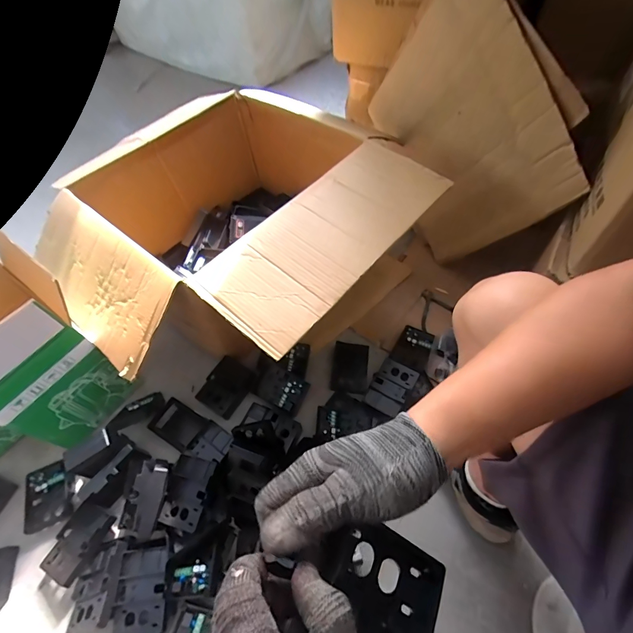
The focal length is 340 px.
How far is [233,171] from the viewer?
42.54 inches

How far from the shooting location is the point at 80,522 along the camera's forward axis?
0.67m

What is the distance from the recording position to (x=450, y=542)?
0.63 metres

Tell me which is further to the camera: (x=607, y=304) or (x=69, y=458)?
(x=69, y=458)

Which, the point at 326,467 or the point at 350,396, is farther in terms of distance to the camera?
the point at 350,396

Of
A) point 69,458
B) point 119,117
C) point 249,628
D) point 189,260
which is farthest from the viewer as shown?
point 119,117

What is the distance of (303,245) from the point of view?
2.088ft

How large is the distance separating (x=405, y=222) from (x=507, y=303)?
1.108 feet

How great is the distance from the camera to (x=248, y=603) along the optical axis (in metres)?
0.18

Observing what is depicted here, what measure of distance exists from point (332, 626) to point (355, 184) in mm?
697

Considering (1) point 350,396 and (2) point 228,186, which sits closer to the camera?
(1) point 350,396

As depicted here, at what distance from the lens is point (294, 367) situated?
0.85 metres

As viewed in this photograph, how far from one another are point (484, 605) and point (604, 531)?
1.236 feet

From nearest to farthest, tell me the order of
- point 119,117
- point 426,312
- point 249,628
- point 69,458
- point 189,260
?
point 249,628 → point 69,458 → point 426,312 → point 189,260 → point 119,117

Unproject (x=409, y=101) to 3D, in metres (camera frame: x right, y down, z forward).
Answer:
(0.278, -0.644, 1.022)

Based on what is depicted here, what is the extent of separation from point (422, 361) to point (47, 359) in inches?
30.83

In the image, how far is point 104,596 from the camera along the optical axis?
1.900ft

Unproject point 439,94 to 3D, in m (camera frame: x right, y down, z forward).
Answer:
(0.338, -0.611, 0.941)

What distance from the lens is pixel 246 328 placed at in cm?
54.9

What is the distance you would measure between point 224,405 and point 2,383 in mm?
394

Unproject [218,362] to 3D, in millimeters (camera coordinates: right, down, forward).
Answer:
(-253, 118, 877)

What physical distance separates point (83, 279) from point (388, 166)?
69.0cm

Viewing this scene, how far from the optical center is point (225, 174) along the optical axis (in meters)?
1.07
